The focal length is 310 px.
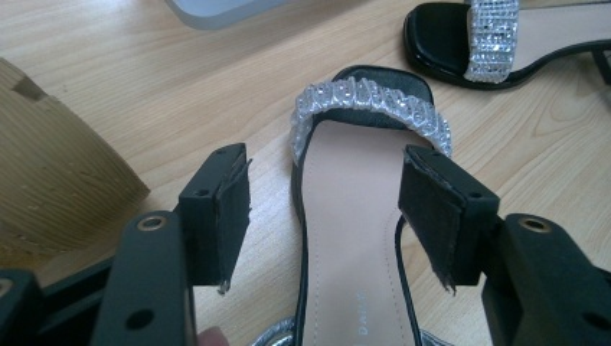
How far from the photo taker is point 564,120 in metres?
0.249

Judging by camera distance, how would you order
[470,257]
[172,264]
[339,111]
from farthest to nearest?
[339,111] > [470,257] > [172,264]

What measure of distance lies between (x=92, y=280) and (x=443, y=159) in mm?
99

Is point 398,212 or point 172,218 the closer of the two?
point 172,218

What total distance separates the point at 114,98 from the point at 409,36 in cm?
22.1

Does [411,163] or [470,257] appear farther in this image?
[411,163]

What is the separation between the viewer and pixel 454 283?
0.084 m

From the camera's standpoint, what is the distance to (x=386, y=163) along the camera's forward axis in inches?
7.48

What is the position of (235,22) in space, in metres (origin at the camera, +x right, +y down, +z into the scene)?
(-0.056, -0.120, 0.248)

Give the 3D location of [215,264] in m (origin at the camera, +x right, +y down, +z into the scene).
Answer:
(-0.023, 0.024, 0.081)

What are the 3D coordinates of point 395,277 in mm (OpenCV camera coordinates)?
(40, 47, 140)

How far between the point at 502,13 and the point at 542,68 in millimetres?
86

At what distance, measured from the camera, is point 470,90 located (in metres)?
0.250

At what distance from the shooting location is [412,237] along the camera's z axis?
0.617 ft

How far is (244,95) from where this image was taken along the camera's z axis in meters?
0.217

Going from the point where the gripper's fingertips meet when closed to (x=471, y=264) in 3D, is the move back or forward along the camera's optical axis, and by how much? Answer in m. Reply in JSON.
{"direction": "back", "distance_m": 0.030}

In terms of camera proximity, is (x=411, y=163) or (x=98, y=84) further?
(x=98, y=84)

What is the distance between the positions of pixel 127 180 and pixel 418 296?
6.20 inches

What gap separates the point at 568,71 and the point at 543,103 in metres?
0.055

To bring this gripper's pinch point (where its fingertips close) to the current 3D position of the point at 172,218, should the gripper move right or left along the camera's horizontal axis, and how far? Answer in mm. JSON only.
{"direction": "left", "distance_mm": 42}

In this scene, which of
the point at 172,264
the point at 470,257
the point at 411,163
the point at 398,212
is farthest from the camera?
the point at 398,212

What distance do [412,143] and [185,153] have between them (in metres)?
0.143

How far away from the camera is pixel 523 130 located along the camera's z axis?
23.8 cm

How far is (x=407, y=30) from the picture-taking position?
0.825 ft

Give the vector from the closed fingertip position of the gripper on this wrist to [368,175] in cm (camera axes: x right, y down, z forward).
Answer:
(2.7, -0.1, 7.2)

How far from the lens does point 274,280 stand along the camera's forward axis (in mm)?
167

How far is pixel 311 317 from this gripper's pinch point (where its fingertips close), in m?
0.056
